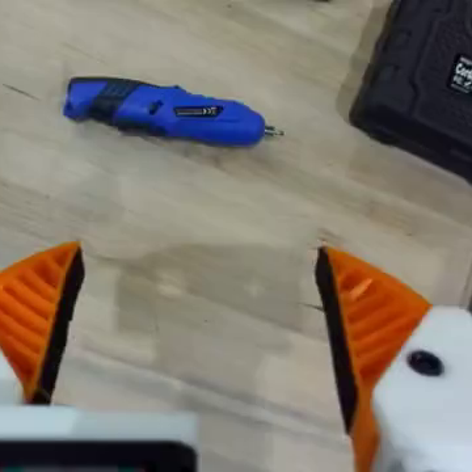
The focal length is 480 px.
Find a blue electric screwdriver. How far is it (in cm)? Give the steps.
Location: (135, 105)
Endpoints: (67, 95), (274, 128)
Apparent size = sqrt((274 - 67)^2 + (128 - 95)^2) = 210 px
Physical size: about 22.2 cm
Distance from the camera = focal length * physical size / apparent size = 480 * 22.2 / 210 = 50.7 cm
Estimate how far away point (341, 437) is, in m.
0.522
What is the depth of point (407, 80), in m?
0.491
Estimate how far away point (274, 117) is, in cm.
53.5
